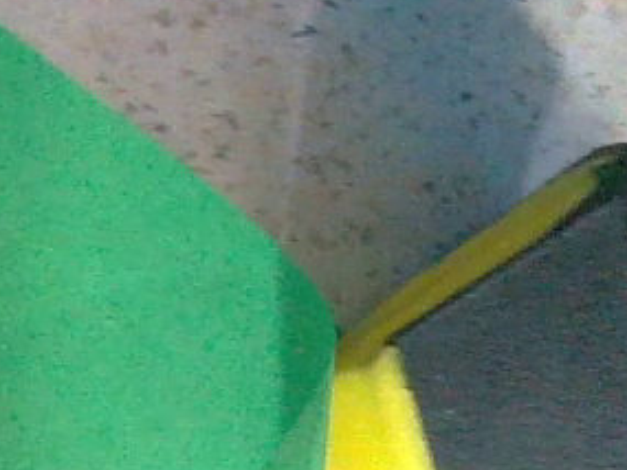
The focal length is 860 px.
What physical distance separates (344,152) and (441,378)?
60 mm

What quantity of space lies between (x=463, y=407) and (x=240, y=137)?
0.06 m

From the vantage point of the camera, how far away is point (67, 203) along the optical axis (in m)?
0.13

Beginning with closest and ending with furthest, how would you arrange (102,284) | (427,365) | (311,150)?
(427,365)
(102,284)
(311,150)

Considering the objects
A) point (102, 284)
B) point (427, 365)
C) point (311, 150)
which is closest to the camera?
point (427, 365)

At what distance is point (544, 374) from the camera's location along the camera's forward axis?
4.27 inches

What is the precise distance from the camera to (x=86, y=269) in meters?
0.13

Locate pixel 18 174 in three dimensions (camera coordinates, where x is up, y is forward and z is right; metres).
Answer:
(0.009, 0.129, -0.045)

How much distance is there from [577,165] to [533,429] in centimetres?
4.8

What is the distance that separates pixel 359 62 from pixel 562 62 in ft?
0.17

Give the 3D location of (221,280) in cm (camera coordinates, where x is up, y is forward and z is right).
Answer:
(-0.8, 14.5, -1.6)

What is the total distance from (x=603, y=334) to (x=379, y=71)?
0.258 feet

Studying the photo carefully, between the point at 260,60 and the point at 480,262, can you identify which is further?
the point at 260,60

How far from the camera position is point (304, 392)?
151 millimetres

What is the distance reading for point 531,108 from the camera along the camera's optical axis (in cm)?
18.7

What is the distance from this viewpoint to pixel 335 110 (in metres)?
0.16

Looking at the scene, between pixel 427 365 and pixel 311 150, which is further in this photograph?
pixel 311 150

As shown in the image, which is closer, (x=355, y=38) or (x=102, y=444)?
(x=102, y=444)

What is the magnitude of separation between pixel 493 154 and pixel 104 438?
0.321 ft

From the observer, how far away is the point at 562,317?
106mm

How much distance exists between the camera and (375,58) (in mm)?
167

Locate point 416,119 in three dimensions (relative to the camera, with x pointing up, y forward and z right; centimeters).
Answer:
(2.2, 17.1, 2.0)

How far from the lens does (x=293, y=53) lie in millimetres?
157
